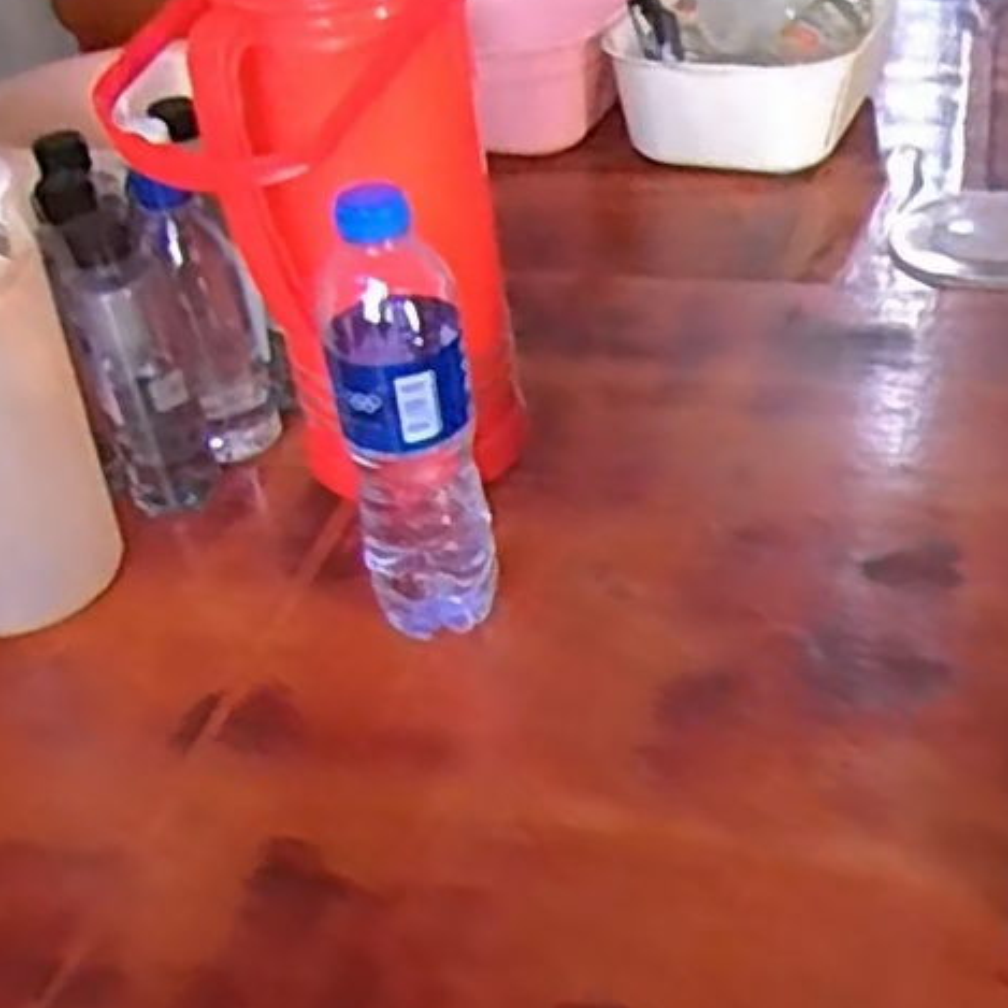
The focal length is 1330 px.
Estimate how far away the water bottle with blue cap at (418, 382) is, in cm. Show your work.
Edge pixels: (367, 182), (441, 633)
True span ≈ 22.0 cm
Apparent span = √((441 − 367)² + (633 − 182)²) = 457 px
Distance = focal length × true span / apparent span = 1330 × 22.0 / 457 = 64.0 cm
